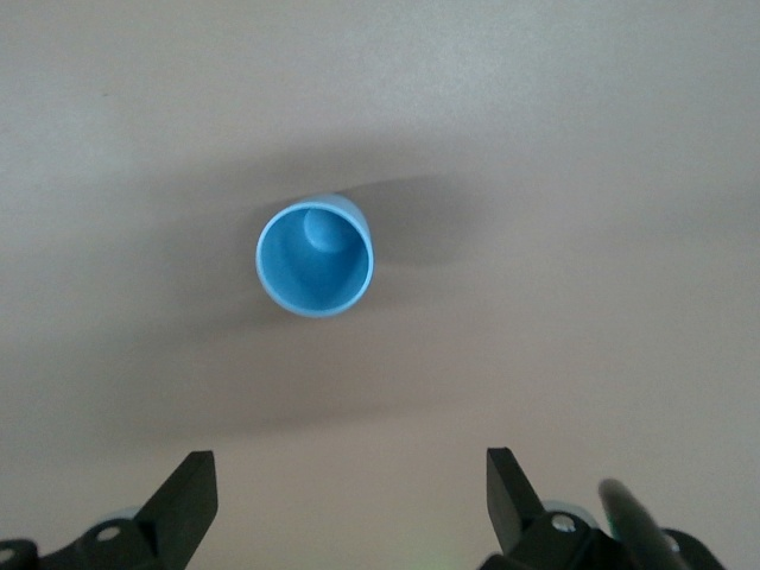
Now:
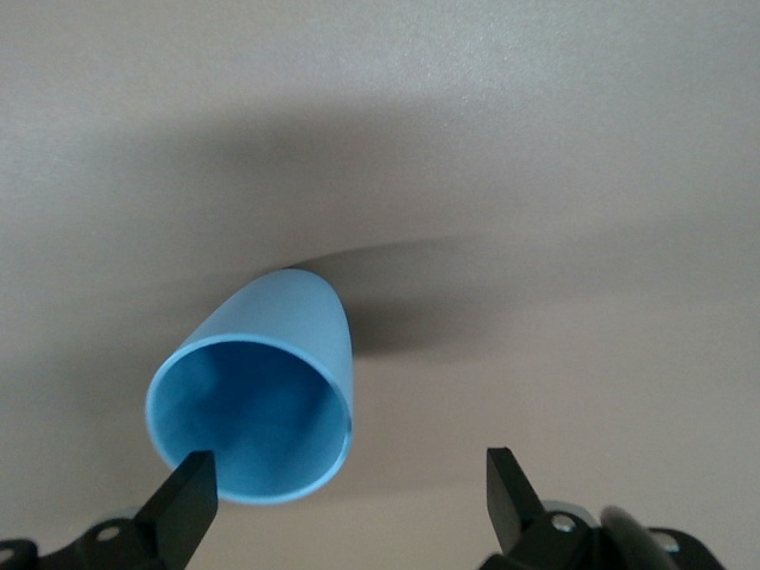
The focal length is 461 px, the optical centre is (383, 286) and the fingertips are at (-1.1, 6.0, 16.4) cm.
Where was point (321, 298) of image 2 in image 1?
[355, 208]
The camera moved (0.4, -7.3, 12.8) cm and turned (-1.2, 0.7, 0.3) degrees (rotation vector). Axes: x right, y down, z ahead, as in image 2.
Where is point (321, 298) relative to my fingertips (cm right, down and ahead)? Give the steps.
In image 1: (355, 208)
Lens distortion: small
With the camera's turn undone = (355, 208) rotated by (1.2, -0.7, -0.3) degrees = (349, 198)
Disparity in y = 198 - 298 = -100 px
Pixels from centre = 198 - 286 = -88 px
Depth = (focal length * move down - pixels from centre * move ahead) / disparity = (461 * (-7.3) - (-88) * 12.8) / (-100) = (-3365.3 - (-1126.4)) / (-100) = -2238.9 / (-100) = 22.4 cm
Right of the camera = (x - centre x) * depth / focal length = (321 - 383) * 22.4 / 461 = -3.0 cm
Down from the camera = (y - centre y) * depth / focal length = (298 - 286) * 22.4 / 461 = 0.6 cm
Offset = (right, down, depth) - fingertips = (-3.0, 0.6, 22.4) - (-1.1, 6.0, 16.4) = (-1.9, -5.4, 6.0) cm
Is that point where the fingertips would close? no
